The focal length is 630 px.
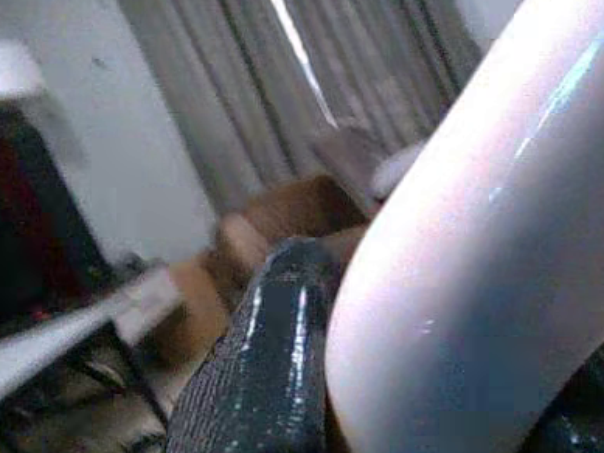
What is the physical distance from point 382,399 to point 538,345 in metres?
0.016

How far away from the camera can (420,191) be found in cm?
6.1

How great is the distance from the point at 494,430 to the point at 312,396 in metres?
0.018

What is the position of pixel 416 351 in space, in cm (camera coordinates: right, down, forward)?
(1.1, 1.2, 6.1)

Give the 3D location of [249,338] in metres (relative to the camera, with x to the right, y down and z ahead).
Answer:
(-0.005, 0.011, 0.064)

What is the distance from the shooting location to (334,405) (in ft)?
0.218

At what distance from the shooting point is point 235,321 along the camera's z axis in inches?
2.82

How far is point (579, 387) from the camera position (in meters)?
0.062

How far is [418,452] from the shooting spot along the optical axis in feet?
0.202

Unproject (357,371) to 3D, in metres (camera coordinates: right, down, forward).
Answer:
(0.006, 0.015, 0.065)

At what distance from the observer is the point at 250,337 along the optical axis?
6.4cm

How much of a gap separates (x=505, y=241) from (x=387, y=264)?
0.012 metres

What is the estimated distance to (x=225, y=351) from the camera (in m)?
0.065

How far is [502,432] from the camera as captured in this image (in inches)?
2.39

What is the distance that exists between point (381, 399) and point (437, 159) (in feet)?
0.080

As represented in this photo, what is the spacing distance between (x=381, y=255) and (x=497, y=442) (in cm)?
2.2

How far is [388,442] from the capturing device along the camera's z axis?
0.062 m
